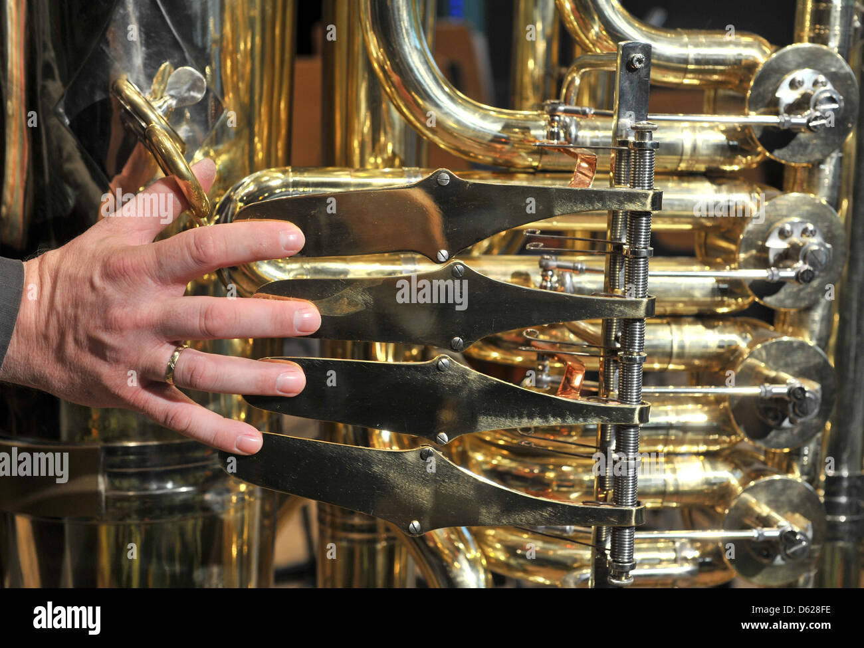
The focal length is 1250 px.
How broad is the valve lever at (431,400)?

1.5 inches

Actual length of the metal rod at (716,534), please.

3.0 inches

What length does the valve spring assembly at (633,353) have?

8.5 inches

how long is the valve lever at (431,400)

7.4 inches

In the actual world, the valve spring assembly at (633,353) is how far from the valve lever at (431,400)?

3.8 inches

